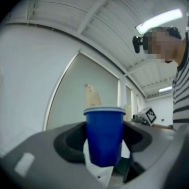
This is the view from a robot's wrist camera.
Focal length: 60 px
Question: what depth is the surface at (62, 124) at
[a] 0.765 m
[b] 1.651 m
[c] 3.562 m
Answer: [a] 0.765 m

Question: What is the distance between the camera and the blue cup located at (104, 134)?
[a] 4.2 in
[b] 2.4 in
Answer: [b] 2.4 in

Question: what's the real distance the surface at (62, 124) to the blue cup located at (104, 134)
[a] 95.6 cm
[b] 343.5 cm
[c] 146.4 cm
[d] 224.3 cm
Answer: [a] 95.6 cm

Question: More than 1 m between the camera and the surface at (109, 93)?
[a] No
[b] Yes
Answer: [b] Yes

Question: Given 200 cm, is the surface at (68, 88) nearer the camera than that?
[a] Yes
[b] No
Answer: [a] Yes

